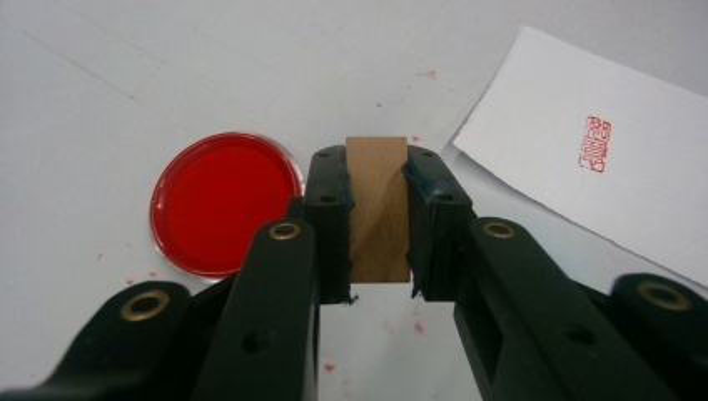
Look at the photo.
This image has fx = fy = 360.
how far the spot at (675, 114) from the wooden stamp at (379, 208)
roughly 19.9 centimeters
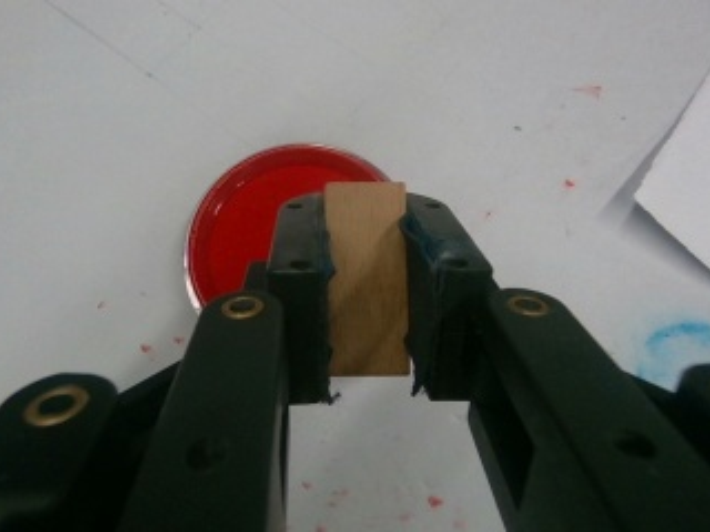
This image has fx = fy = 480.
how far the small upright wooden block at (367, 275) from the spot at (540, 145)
roughly 12.3 centimeters
